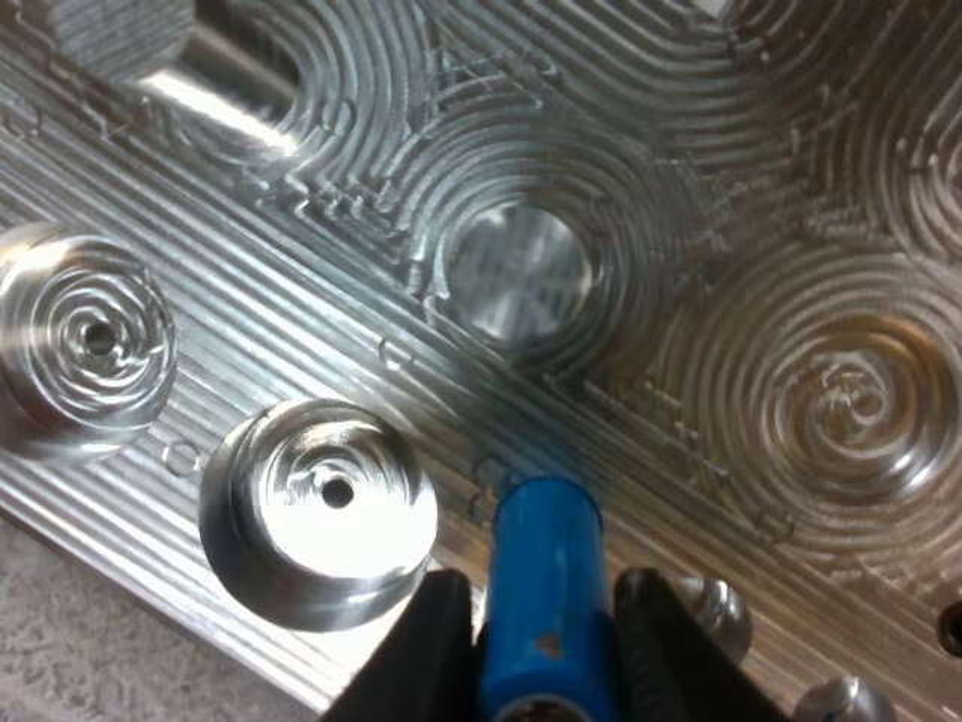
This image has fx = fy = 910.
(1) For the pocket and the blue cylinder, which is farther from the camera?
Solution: The pocket
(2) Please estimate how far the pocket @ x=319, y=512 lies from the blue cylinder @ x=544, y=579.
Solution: 2 inches
